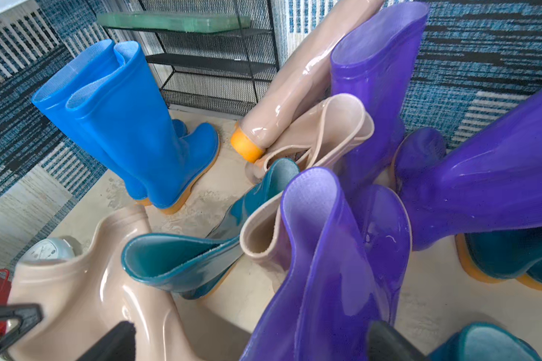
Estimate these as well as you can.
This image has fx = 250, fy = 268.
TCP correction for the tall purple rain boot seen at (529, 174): right by 0.256 m, up by 0.001 m
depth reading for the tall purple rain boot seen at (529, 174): 0.232 m
